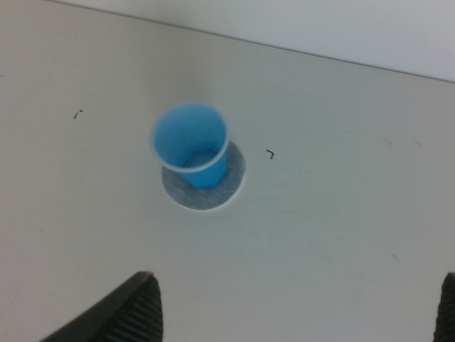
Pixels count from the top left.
Input: For alignment with the cup near <192, 143>, is a rightward move of the end effector required? (Y/N)
Output: N
Input: depth of the cup near <192, 143>
[centimeters] Round it.
Output: 48 centimeters
